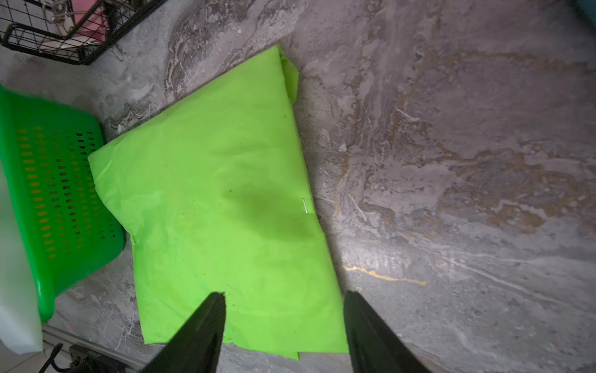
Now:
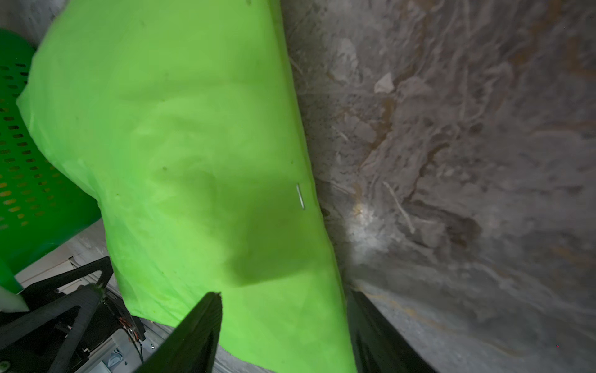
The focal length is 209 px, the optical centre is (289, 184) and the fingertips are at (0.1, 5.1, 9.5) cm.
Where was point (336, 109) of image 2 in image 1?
[321, 159]
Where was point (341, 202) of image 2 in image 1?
[327, 209]
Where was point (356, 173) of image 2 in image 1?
[334, 191]
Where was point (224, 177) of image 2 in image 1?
[263, 194]
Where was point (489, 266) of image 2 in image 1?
[402, 232]
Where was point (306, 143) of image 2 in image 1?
[308, 175]
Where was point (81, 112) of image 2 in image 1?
[173, 160]
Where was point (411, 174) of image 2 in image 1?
[360, 189]
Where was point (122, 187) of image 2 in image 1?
[189, 208]
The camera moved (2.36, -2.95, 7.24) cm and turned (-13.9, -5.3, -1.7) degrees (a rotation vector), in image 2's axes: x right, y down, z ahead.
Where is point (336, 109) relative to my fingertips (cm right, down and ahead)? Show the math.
Match in image 1: (321, 159)
Lens distortion: small
Without the rotation = (321, 159) rotated by (13.9, 5.3, 1.7) degrees = (345, 105)
Shift in x = 345 - 336 = 9 px, too small to triangulate
Estimated depth: about 8.4 cm
Right of the camera: about 1.9 cm
Down from the camera: about -2.8 cm
From the fingertips = (right, down, depth) - fingertips = (1.9, -2.8, 8.4) - (0.1, 5.1, 9.5) = (1.8, -7.9, -1.1) cm
Would closing now pinch that exact spot? no
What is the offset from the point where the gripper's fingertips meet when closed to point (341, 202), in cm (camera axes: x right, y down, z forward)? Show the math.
Match in image 1: (327, 209)
Lens distortion: small
Without the rotation = (327, 209) rotated by (13.9, 5.3, 1.7) degrees = (347, 159)
Shift in y = 159 - 202 = -43 px
Pixels from centre = 159 - 184 = -25 px
Depth = (focal length * move down - pixels from centre * move ahead) / shift = (209 * (-2.95) - (-25) * 7.24) / (-43) = (-616.55 - (-181)) / (-43) = -435.55 / (-43) = 10.1 cm
Right of the camera = (x - centre x) * depth / focal length = (341 - 289) * 10.1 / 209 = 2.5 cm
Down from the camera = (y - centre y) * depth / focal length = (202 - 184) * 10.1 / 209 = 0.9 cm
From the fingertips = (right, down, depth) - fingertips = (2.5, 0.9, 10.1) - (0.1, 5.1, 9.5) = (2.4, -4.2, 0.6) cm
Would closing now pinch that exact spot? no
